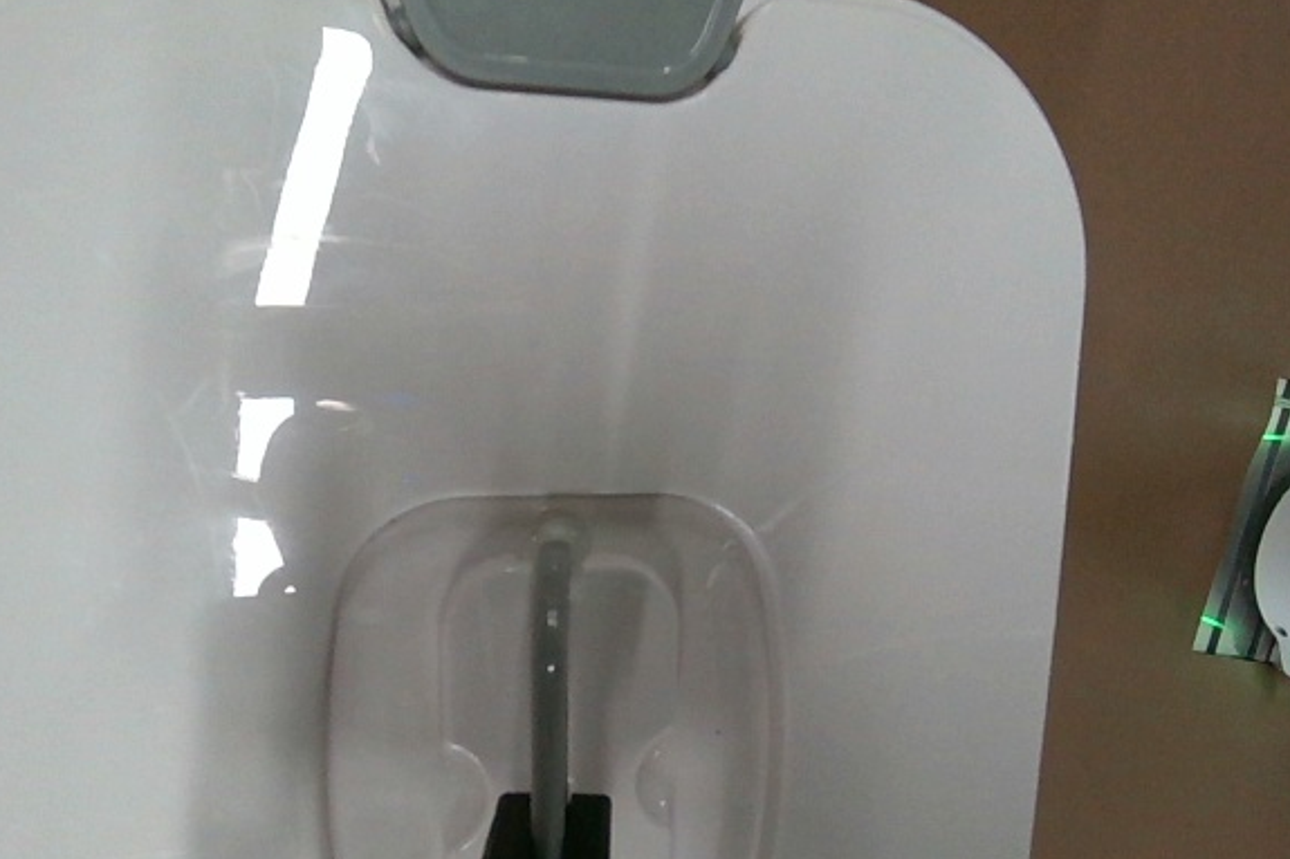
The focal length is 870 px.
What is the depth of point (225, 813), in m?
0.189
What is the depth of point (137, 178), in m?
0.162
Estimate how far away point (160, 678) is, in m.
0.184
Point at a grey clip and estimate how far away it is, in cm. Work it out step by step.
Position in the image: (566, 21)
Opposite edges: (400, 37), (732, 37)
Span in pixels = 732 − 400 = 332 px
True span ≈ 6.5 cm
Depth = focal length × true span / span in pixels = 870 × 6.5 / 332 = 17.0 cm
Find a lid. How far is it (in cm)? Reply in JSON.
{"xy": [131, 534], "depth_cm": 17.9}
